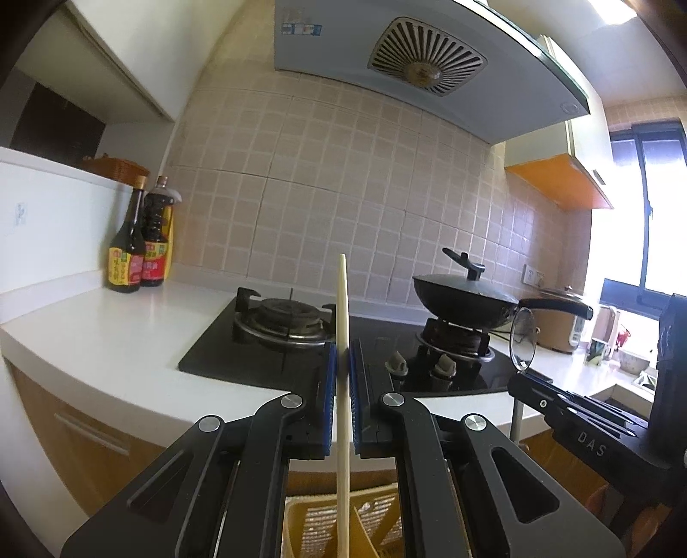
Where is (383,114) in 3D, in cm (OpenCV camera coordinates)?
(13.6, -57.2, 75.1)

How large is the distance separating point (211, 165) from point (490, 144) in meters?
1.04

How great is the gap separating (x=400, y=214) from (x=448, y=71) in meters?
0.50

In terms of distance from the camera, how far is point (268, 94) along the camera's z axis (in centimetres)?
66.4

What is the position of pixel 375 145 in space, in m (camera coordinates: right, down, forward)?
(0.102, -0.448, 0.766)

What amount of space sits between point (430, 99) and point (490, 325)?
768 millimetres

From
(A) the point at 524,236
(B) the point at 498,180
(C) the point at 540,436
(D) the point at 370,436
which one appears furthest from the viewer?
(A) the point at 524,236

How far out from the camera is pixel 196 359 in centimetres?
29.8

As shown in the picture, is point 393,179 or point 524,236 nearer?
point 393,179

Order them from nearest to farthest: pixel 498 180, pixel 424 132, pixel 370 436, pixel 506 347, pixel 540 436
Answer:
pixel 370 436, pixel 540 436, pixel 506 347, pixel 424 132, pixel 498 180

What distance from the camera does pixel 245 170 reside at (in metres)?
0.70

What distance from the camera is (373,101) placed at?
2.417 ft

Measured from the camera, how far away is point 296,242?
30.19 inches

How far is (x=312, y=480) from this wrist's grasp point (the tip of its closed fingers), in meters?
0.20

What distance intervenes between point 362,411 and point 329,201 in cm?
75.0

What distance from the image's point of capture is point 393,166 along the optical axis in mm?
789

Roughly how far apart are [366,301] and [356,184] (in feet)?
1.21

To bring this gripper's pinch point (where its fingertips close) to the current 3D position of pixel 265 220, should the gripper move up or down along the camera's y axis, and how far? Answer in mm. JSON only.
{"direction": "up", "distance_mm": 221}

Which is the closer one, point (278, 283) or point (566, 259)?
point (278, 283)

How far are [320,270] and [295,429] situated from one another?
0.73 m

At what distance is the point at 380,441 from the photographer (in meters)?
0.07

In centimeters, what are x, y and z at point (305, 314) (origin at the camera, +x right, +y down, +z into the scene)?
(-7.4, 5.9, 51.4)

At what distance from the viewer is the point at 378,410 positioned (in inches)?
3.11

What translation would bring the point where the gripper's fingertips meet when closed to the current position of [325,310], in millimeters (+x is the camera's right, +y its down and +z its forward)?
(-38, 19, 423)

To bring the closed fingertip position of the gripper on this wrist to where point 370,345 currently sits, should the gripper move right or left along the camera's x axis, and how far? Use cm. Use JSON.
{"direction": "right", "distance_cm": 5.4}

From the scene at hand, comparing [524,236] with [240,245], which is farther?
[524,236]

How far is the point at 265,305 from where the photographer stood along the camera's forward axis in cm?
50.9
